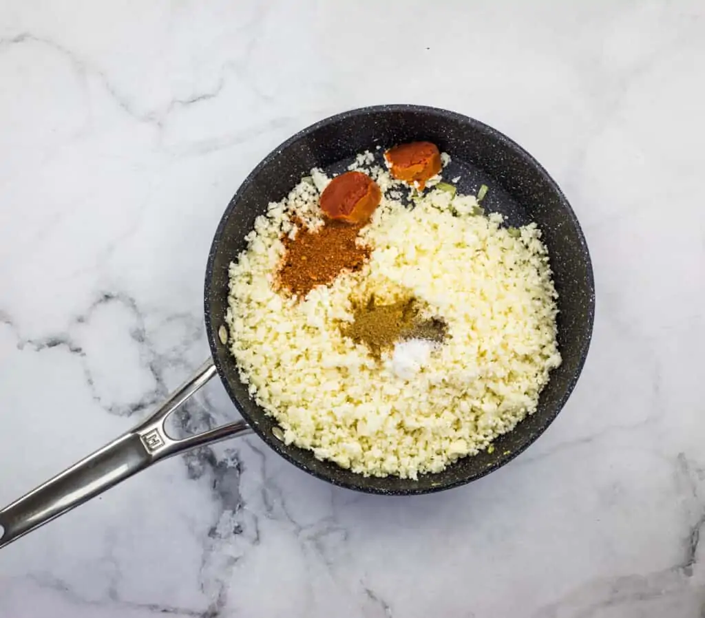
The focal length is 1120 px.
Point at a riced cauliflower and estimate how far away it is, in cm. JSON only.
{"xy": [371, 387], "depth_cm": 76.7}
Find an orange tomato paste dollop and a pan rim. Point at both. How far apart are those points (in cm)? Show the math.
Orange tomato paste dollop: pixel (350, 197), depth ≈ 78.6 cm
Pan rim: pixel (491, 135), depth ≈ 78.6 cm
Gap in the image plane ≈ 10.8 cm
Depth gap = 78.6 − 78.6 = 0.0 cm
Total distance = √(gap in the image plane² + depth gap²) = √(10.8² + 0.0²) = 10.8 cm
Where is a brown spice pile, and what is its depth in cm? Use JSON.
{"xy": [391, 325], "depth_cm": 76.8}
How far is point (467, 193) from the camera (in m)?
0.82
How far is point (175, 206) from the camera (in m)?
0.86
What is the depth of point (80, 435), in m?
0.85
